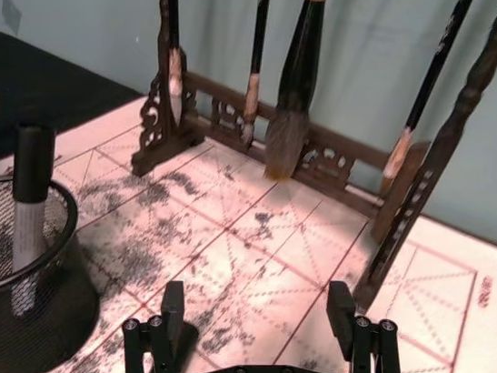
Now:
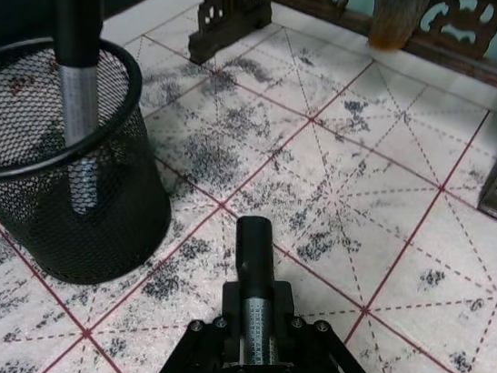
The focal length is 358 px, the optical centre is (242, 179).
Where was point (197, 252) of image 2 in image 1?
[118, 348]
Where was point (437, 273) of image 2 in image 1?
[311, 362]
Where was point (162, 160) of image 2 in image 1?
[97, 264]
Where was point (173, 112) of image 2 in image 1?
[112, 220]
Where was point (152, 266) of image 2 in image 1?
[77, 361]
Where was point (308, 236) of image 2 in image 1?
[212, 331]
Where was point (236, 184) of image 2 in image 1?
[158, 285]
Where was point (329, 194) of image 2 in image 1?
[233, 294]
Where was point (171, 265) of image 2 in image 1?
[94, 360]
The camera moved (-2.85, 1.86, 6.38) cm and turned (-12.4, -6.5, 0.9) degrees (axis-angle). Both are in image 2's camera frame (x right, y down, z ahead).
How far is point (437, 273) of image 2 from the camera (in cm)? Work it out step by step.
Same point in image 1: (311, 362)
Lens distortion: small
Corrected for the turn = (311, 362) rotated by (12.4, 6.5, -0.9) degrees = (349, 275)
Parallax in x = 349 − 437 = -88 px
Pixels from centre = 349 − 242 = 107 px
Depth = (focal length × move right − pixels from centre × move ahead) / parallax = (358 × (-2.85) − 107 × 6.38) / (-88) = (-1020.3 − 682.66) / (-88) = -1702.96 / (-88) = 19.4 cm
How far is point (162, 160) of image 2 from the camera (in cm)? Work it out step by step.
Same point in image 1: (97, 264)
Lens distortion: small
Corrected for the turn = (97, 264) rotated by (12.4, 6.5, -0.9) degrees = (146, 185)
Parallax in y = 185 − 160 = 25 px
Pixels from centre = 185 − 179 = 6 px
Depth = (focal length × move down − pixels from centre × move ahead) / parallax = (358 × 1.86 − 6 × 6.38) / 25 = (665.88 − 38.28) / 25 = 627.6 / 25 = 25.1 cm
